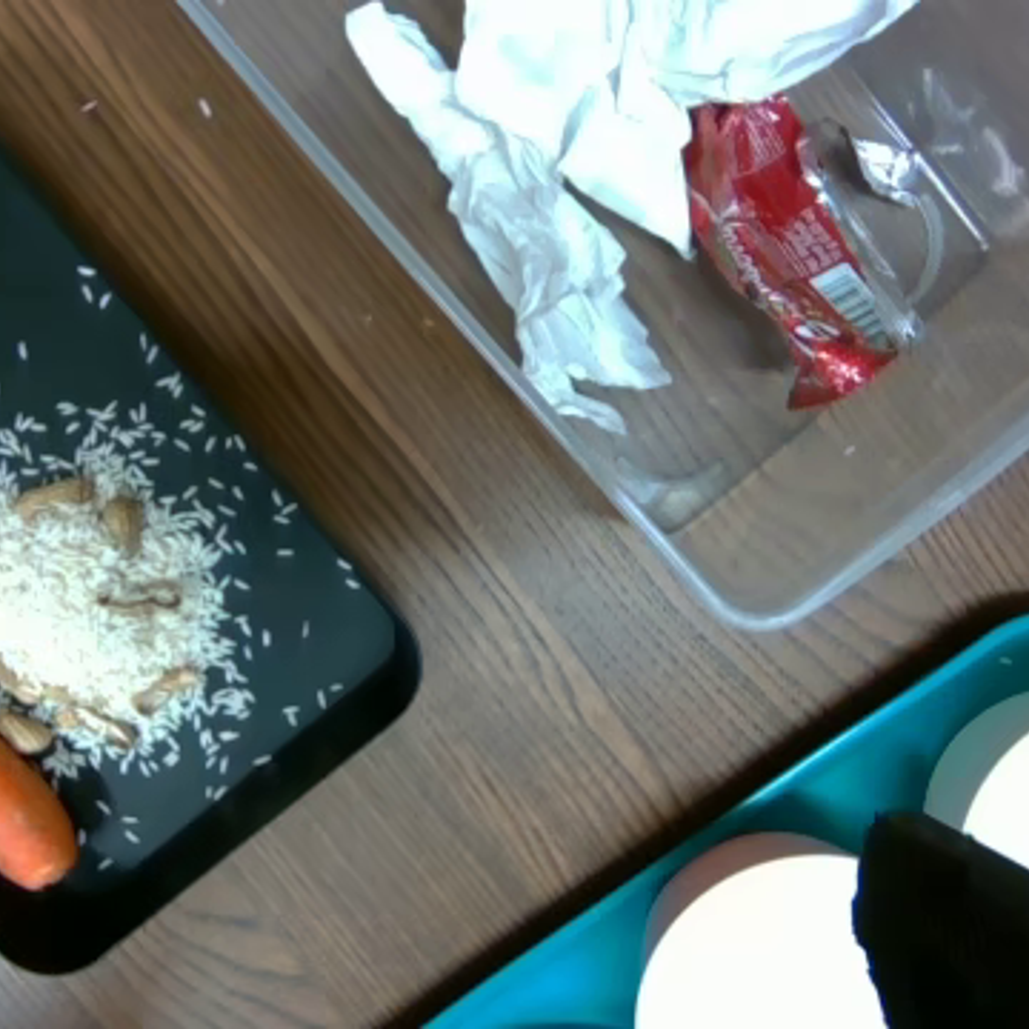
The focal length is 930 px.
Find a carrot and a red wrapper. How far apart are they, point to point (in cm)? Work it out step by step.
Carrot: pixel (21, 827), depth ~ 32.6 cm
Red wrapper: pixel (770, 238), depth ~ 31.5 cm
Gap in the image plane ~ 33.1 cm
Depth gap = 32.6 - 31.5 = 1.1 cm
Total distance = sqrt(gap in the image plane**2 + depth gap**2) = sqrt(33.1**2 + 1.1**2) = 33.1 cm
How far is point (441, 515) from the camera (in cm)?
34.3
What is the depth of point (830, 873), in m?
0.30
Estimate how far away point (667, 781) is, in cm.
35.4
